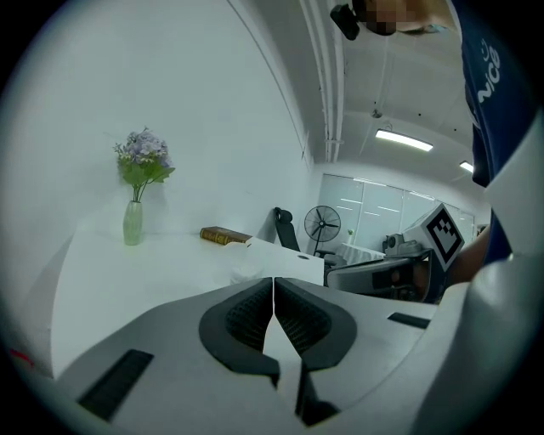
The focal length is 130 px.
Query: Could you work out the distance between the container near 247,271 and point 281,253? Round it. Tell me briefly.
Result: About 0.48m.
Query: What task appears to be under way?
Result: Operating grippers at a table
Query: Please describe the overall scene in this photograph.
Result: A white table stands against a pale wall, holding a green vase of purple flowers and a brown, book-like object. Dark gripper jaws are in the foreground, and a person in a dark blue shirt is partly visible at the right beside a device bearing a black-and-white square marker. A standing fan, a dark chair and glass panels appear in the background beneath bright ceiling lights.
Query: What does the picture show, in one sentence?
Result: The picture shows a gripper's view of a white table with a vase of flowers in a bright room, with part of a person visible at the right.
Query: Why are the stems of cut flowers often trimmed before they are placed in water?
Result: Trimming the stems helps the flowers absorb water more easily.
